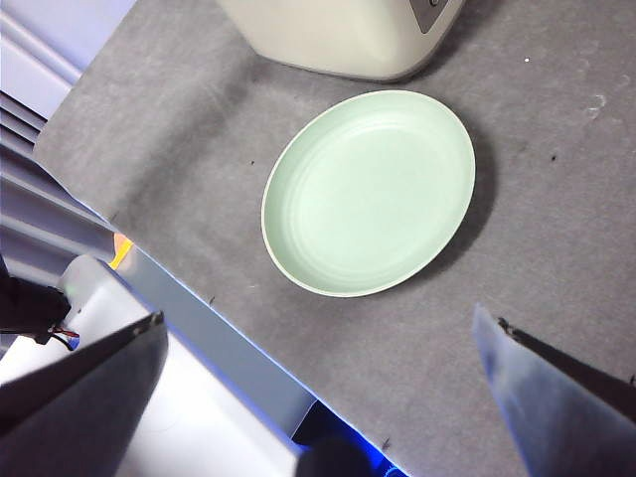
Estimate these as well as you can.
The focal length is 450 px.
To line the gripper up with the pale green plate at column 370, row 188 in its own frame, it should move 4 centimeters right and 3 centimeters down.
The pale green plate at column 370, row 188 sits 28 centimeters from the gripper's fingertips.
